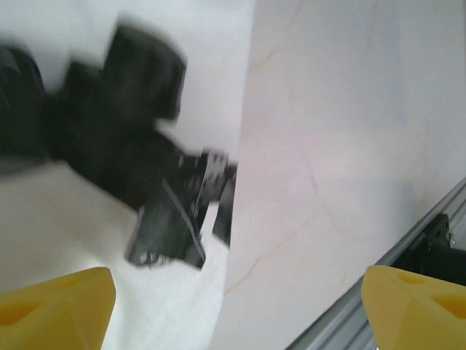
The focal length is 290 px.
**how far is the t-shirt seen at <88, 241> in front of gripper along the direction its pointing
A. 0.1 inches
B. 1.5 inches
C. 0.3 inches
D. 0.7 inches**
B

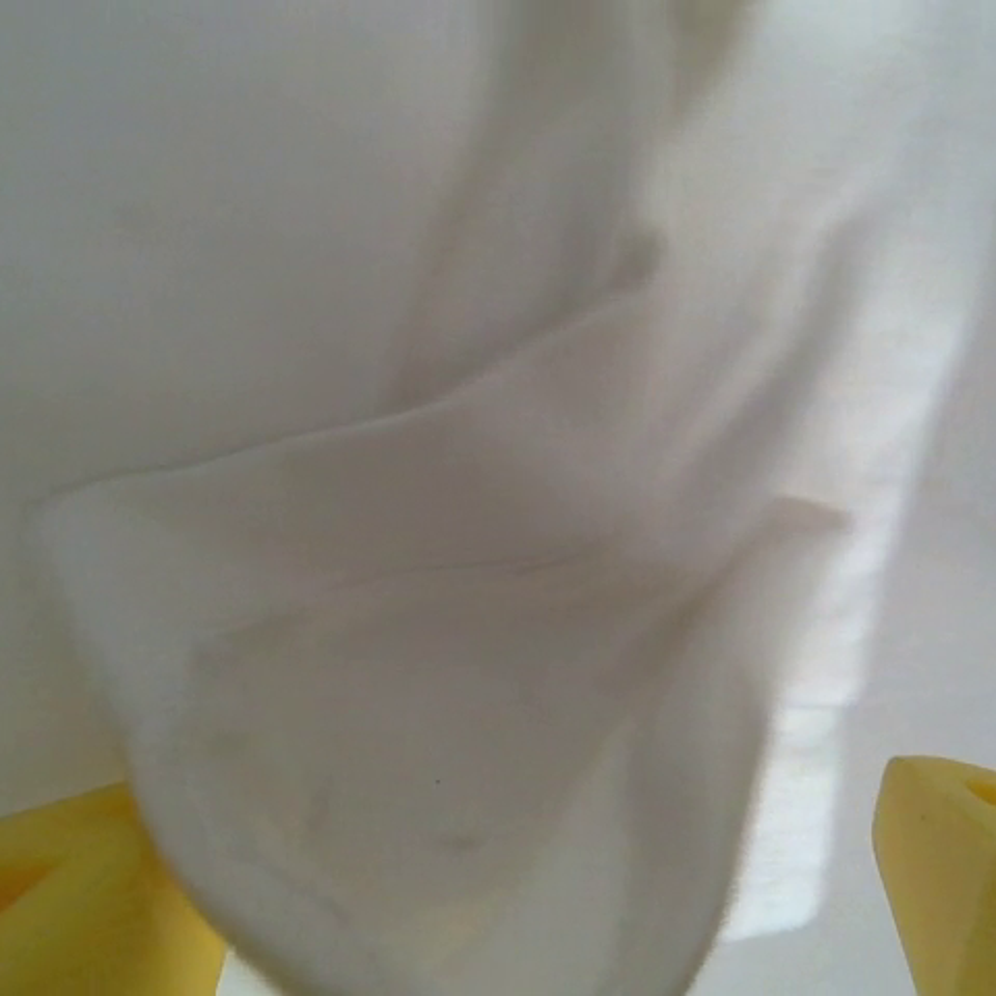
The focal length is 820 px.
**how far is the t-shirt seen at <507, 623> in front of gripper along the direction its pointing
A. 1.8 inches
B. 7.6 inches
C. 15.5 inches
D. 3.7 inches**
A

